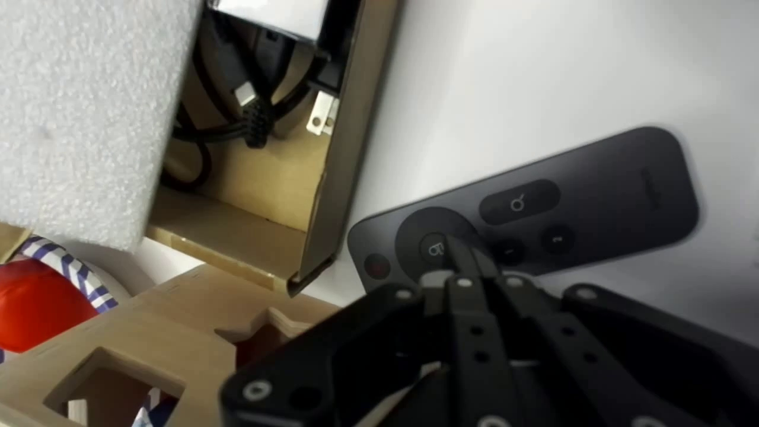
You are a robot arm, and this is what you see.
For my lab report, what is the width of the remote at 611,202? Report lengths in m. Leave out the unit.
0.047
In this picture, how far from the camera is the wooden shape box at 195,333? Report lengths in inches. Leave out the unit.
7.2
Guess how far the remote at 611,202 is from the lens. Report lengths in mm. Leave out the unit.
172
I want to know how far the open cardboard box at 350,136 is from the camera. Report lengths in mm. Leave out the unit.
180
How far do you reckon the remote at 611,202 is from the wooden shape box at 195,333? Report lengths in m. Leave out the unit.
0.178
